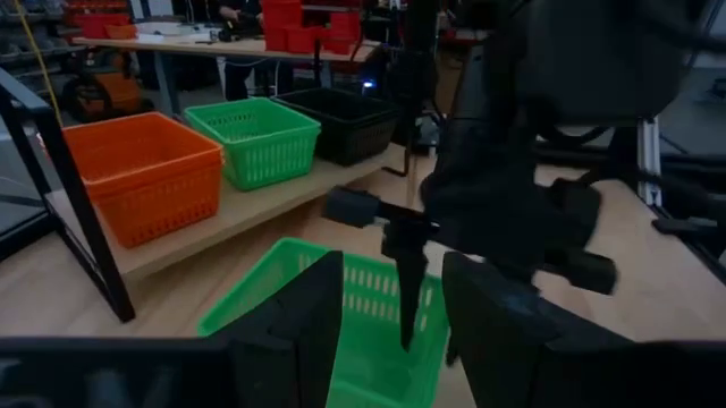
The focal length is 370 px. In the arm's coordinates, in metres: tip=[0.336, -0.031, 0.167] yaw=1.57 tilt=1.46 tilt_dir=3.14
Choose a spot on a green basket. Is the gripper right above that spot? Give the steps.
Green basket: at (383, 377)
Where the gripper would land: below the picture
Gap right in the picture ≈ 0.013 m
Gap up in the picture ≈ 0.096 m
Picture right, in the arm's axes = (cos(yaw), sin(yaw)) = (cos(1.57), sin(1.57)) = (0.001, 1.000)
Picture up, in the arm's axes = (-sin(yaw), cos(yaw)) = (-1.000, 0.001)
Move = gap right · picture right + gap up · picture up = 0.013 · (0.001, 1.000) + 0.096 · (-1.000, 0.001) = (-0.096, 0.013) m
Goal = tip + move = (0.336, -0.031) + (-0.096, 0.013) = (0.240, -0.018) m
Length of the move = √((-0.096)² + 0.013²) = 0.097 m
Lined up (within 0.02 m)? 0.097 ≥ 0.02, so no
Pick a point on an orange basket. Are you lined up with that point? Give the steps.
Orange basket: at (148, 179)
Where the gripper would land: below the picture
Gap right in the picture ≈ -0.182 m
Gap up in the picture ≈ 0.180 m
Picture right, in the arm's axes = (cos(yaw), sin(yaw)) = (cos(1.57), sin(1.57)) = (0.001, 1.000)
Picture up, in the arm's axes = (-sin(yaw), cos(yaw)) = (-1.000, 0.001)
Move = gap right · picture right + gap up · picture up = -0.182 · (0.001, 1.000) + 0.180 · (-1.000, 0.001) = (-0.180, -0.182) m
Goal = tip + move = (0.336, -0.031) + (-0.180, -0.182) = (0.156, -0.213) m
Length of the move = √((-0.180)² + (-0.182)²) = 0.256 m
Lined up (within 0.02 m)? 0.256 ≥ 0.02, so no
